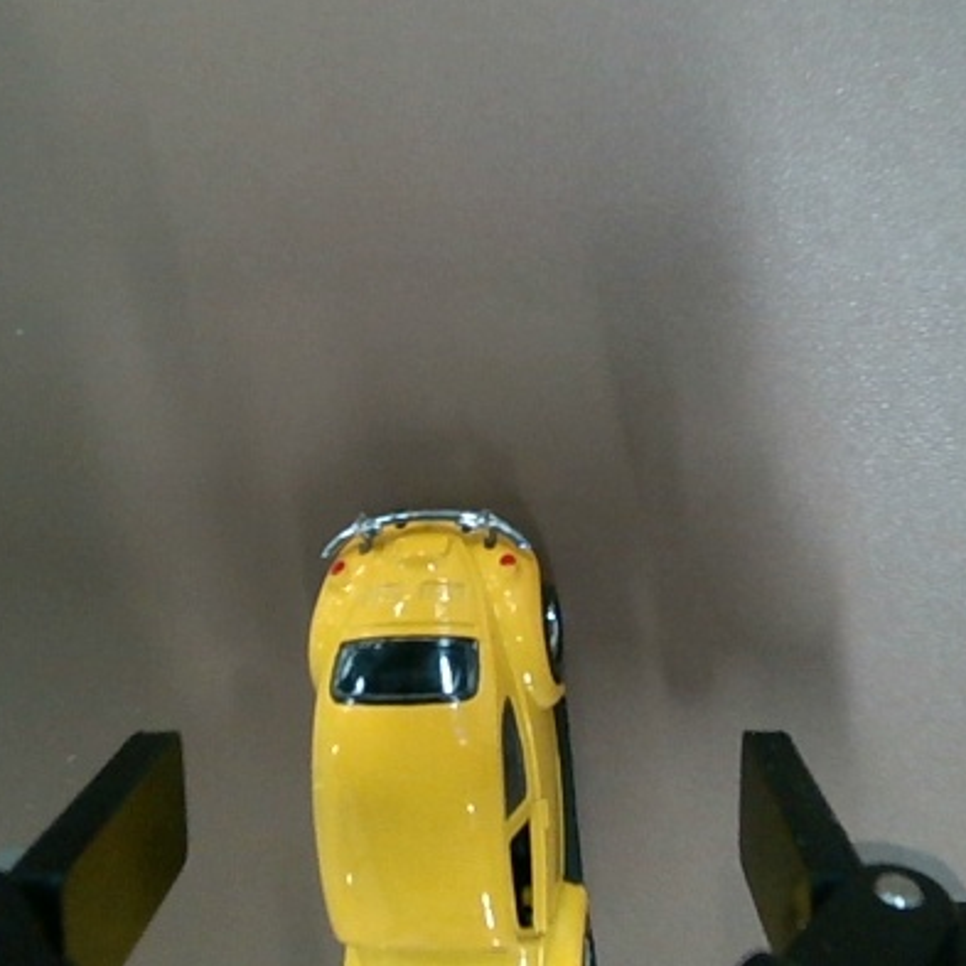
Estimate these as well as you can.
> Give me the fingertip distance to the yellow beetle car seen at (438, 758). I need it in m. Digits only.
0.007
